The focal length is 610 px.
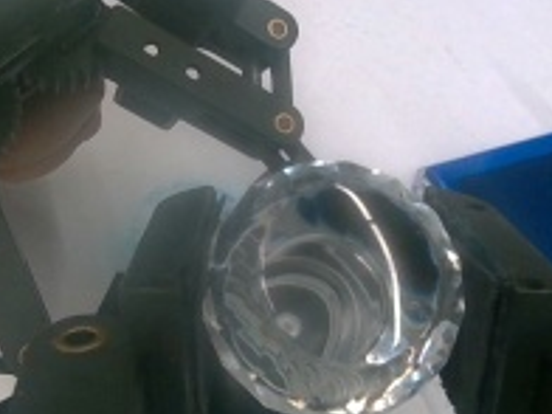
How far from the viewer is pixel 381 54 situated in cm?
31.4

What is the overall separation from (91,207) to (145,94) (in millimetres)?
115

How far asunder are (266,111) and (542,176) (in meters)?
0.159

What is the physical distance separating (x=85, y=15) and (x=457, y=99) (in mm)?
209

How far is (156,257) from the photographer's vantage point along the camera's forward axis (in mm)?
82

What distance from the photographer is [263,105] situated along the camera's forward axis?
0.443 ft

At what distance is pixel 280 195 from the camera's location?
0.085 m

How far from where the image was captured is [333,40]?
31.8 centimetres

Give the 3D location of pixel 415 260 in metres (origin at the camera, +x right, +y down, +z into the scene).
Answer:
(0.019, 0.007, 0.083)

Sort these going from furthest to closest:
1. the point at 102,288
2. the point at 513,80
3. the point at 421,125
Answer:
the point at 513,80 > the point at 421,125 > the point at 102,288

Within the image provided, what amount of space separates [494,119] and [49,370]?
0.263 m

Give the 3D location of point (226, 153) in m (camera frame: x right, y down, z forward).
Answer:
(-0.022, -0.023, 0.268)

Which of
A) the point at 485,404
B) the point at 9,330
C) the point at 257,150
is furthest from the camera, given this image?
the point at 257,150

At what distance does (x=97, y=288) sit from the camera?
22.5 cm

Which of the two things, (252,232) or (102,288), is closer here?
(252,232)

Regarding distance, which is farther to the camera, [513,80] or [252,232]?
[513,80]

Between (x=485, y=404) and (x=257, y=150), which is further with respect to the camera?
(x=257, y=150)

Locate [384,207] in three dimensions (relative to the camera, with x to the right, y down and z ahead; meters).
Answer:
(0.015, 0.000, 0.086)

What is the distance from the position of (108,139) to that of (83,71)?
13.4 cm

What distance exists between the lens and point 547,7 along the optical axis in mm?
345

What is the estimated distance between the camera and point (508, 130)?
0.285 m

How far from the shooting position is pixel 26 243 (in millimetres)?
235

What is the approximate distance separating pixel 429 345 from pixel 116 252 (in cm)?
17.7
